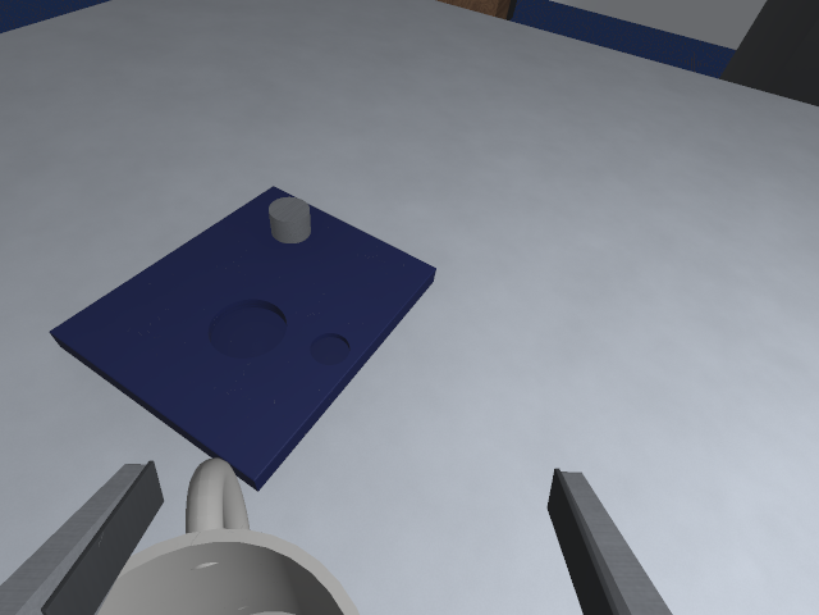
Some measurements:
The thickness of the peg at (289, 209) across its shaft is 2.8 centimeters.
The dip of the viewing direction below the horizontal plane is 49 deg.
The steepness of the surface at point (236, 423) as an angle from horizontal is 0 deg.
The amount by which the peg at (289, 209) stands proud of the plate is 1.9 centimeters.
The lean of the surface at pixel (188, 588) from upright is 0 deg.
